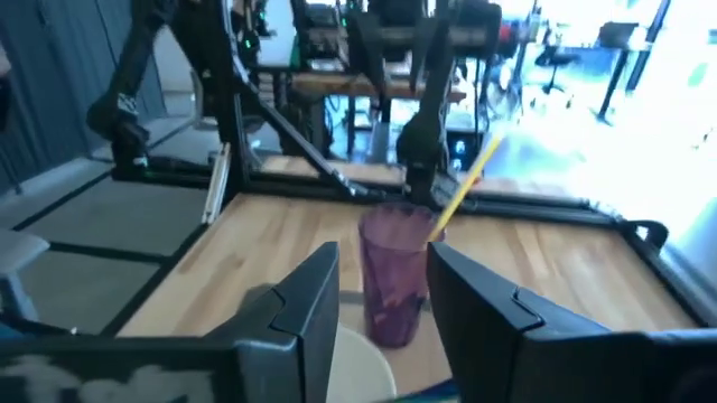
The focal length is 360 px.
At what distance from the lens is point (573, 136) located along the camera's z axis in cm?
345.4

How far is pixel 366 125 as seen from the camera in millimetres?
2961

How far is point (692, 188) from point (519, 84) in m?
1.940

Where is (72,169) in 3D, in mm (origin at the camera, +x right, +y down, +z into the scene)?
(-2062, -218, 2617)

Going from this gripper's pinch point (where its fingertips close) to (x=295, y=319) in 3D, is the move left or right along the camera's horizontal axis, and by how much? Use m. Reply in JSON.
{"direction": "left", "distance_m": 0.021}

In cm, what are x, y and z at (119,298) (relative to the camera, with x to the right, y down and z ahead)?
(-104.5, 43.5, 159.1)

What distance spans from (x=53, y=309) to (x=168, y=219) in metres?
0.725

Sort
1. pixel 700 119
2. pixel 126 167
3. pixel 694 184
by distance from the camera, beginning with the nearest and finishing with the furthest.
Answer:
pixel 126 167
pixel 694 184
pixel 700 119

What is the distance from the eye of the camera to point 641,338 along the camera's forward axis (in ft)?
0.124

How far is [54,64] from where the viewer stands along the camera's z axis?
2418 mm

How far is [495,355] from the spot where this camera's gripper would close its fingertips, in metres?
0.046

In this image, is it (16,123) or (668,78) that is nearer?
(16,123)

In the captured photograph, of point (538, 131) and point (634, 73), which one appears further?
point (634, 73)

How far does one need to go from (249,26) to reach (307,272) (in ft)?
6.008

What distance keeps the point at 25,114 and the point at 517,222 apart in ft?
9.632

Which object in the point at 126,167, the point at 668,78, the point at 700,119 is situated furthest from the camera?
the point at 668,78

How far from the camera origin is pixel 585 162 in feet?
9.575

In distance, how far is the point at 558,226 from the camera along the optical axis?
665 mm

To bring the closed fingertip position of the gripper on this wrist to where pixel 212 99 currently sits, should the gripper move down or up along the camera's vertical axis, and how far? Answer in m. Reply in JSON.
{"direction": "up", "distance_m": 0.196}

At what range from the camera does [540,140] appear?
331.0 centimetres

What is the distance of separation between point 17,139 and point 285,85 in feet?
6.087

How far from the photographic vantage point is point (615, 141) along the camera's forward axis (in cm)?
336.6

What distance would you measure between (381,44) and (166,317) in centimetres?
41.3

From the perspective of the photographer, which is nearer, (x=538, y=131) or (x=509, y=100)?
(x=538, y=131)

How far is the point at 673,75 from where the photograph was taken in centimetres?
376.6

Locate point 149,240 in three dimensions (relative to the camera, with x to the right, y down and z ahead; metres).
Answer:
(-1.120, 0.219, 1.961)

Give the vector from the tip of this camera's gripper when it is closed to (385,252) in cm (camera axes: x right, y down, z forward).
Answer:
(1.7, 3.1, 23.5)
